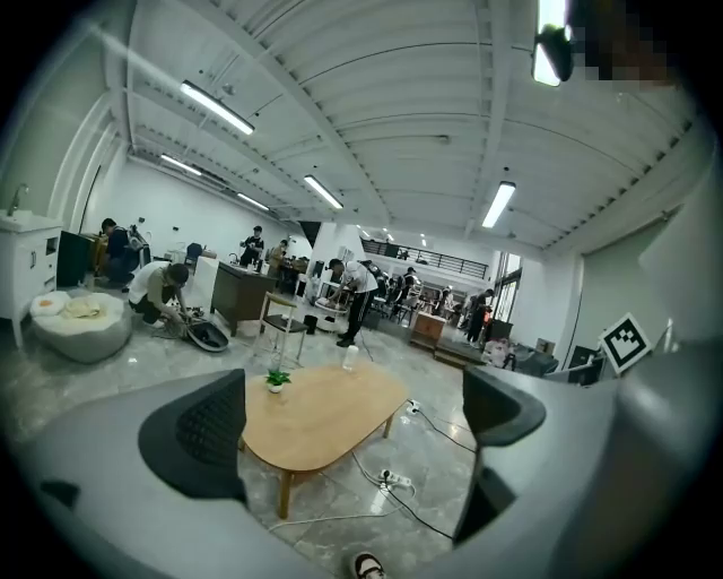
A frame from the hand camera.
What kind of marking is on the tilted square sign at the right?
A black and white blocky code pattern
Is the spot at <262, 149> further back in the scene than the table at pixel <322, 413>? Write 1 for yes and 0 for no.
1
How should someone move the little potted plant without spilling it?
Hold the pot and keep it upright
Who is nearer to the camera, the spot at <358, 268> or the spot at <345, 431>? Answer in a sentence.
For the spot at <358, 268> versus the spot at <345, 431>, closer to the camera is the spot at <345, 431>.
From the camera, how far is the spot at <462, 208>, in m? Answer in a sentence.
The spot at <462, 208> is at a depth of 2.69 metres.
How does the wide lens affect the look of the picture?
It bends straight lines into curves and leaves the corners dark.
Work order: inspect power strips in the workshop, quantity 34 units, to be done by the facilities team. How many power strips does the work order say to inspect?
The work order says to inspect 34 units.
